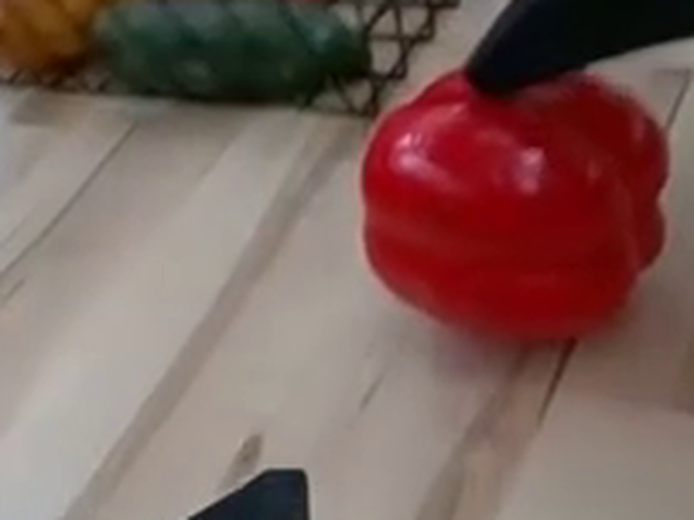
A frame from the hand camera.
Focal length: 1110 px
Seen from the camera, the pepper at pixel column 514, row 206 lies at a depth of twenty-nine centimetres.
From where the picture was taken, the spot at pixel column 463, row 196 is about thirty centimetres away.
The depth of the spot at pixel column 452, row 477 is thirty-one centimetres.
